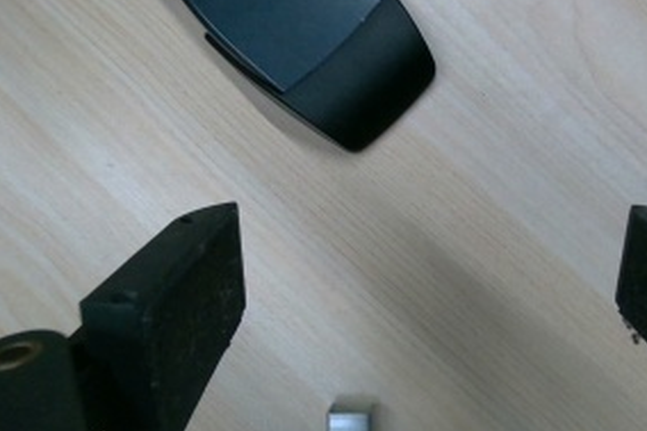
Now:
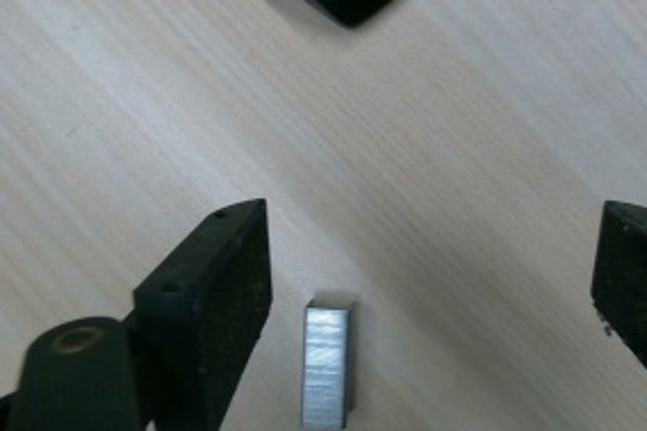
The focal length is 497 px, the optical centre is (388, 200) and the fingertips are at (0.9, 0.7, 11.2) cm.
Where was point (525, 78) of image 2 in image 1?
[515, 184]
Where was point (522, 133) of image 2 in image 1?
[517, 233]
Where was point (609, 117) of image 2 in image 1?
[594, 213]
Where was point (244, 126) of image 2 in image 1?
[263, 243]
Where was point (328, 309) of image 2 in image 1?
[349, 413]
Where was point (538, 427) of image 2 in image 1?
out of view
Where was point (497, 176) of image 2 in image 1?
[498, 275]
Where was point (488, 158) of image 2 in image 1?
[488, 258]
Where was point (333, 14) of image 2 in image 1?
[340, 143]
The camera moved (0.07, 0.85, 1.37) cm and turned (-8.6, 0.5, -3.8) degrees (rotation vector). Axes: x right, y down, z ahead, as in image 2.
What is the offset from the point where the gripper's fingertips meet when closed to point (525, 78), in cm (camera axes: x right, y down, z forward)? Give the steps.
In image 1: (515, 184)
Lens distortion: small
Corrected for the turn = (515, 184) rotated by (8.6, -0.5, 3.8) degrees = (516, 117)
Parallax in y = 117 - 78 = 39 px
Pixels from centre = 117 - 200 = -83 px
Depth = (focal length * move down - pixels from centre * move ahead) / parallax = (497 * 0.85 - (-83) * 1.37) / 39 = (422.45 - (-113.71)) / 39 = 536.16 / 39 = 13.7 cm
Right of the camera = (x - centre x) * depth / focal length = (525 - 388) * 13.7 / 497 = 3.8 cm
Down from the camera = (y - centre y) * depth / focal length = (78 - 200) * 13.7 / 497 = -3.4 cm
From the fingertips = (right, down, depth) - fingertips = (3.8, -3.4, 13.7) - (0.9, 0.7, 11.2) = (2.9, -4.1, 2.5) cm
If I closed now, would that point be between the fingertips? no
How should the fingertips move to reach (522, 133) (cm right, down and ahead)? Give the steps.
In image 1: (517, 233)
Lens distortion: small
Corrected for the turn = (517, 233) rotated by (8.6, -0.5, 3.8) degrees = (512, 167)
Parallax in y = 167 - 133 = 34 px
Pixels from centre = 167 - 200 = -33 px
Depth = (focal length * move down - pixels from centre * move ahead) / parallax = (497 * 0.85 - (-33) * 1.37) / 34 = (422.45 - (-45.21)) / 34 = 467.66 / 34 = 13.8 cm
Right of the camera = (x - centre x) * depth / focal length = (522 - 388) * 13.8 / 497 = 3.7 cm
Down from the camera = (y - centre y) * depth / focal length = (133 - 200) * 13.8 / 497 = -1.9 cm
From the fingertips = (right, down, depth) - fingertips = (3.7, -1.9, 13.8) - (0.9, 0.7, 11.2) = (2.8, -2.6, 2.6) cm
If I closed now, would that point be between the fingertips? no
